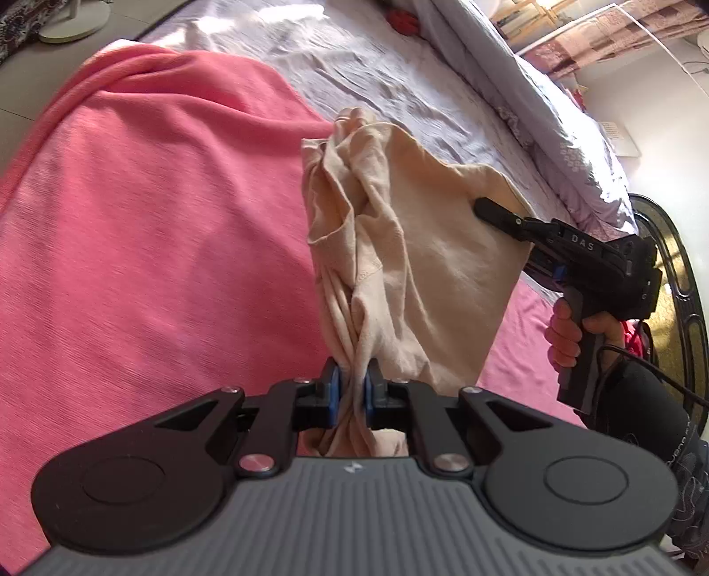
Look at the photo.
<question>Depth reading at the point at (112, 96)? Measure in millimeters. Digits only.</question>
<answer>168</answer>
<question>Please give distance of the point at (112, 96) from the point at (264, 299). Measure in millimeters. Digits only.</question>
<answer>206</answer>
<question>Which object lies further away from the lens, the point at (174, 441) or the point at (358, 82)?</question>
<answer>point at (358, 82)</answer>
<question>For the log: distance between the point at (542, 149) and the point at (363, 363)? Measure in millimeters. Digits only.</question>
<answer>1116</answer>
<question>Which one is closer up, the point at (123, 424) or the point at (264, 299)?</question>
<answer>point at (123, 424)</answer>
